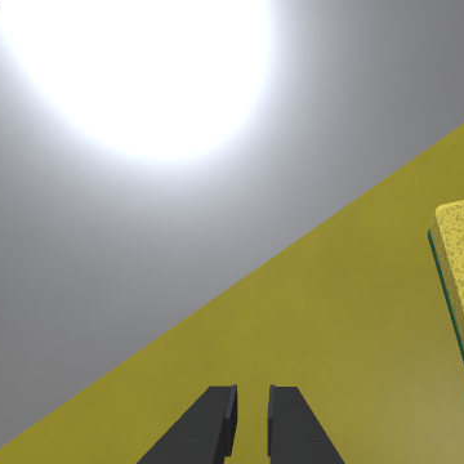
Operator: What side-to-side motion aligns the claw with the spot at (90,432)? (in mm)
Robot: 61 mm left, approximately.
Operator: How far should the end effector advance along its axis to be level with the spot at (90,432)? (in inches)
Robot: 2.0 in more.
